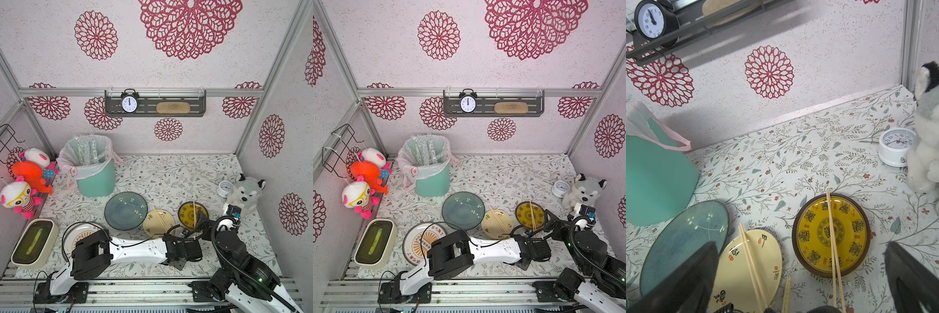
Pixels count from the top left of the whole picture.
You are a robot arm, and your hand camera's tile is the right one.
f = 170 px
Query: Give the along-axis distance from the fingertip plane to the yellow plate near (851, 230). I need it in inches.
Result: roughly 7.1 inches
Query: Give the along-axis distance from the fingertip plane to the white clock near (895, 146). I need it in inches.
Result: roughly 12.2 inches
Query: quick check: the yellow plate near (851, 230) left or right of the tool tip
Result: right
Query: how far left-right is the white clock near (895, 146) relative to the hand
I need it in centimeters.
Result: right 21.6 centimeters
